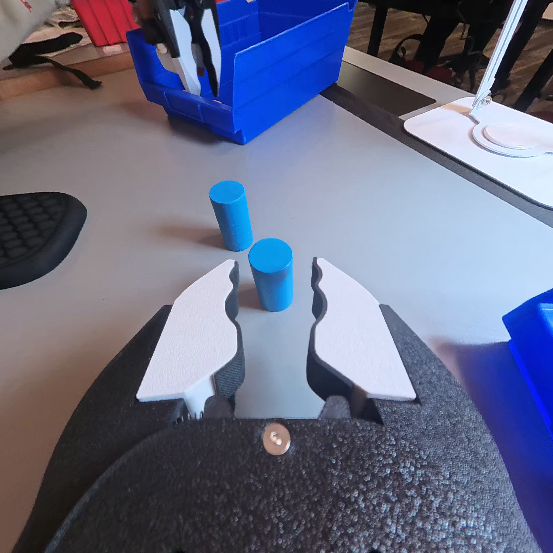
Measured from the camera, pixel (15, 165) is 0.343 meters away.
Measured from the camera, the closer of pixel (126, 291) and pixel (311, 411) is pixel (311, 411).
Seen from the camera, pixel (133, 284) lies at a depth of 0.220 meters.
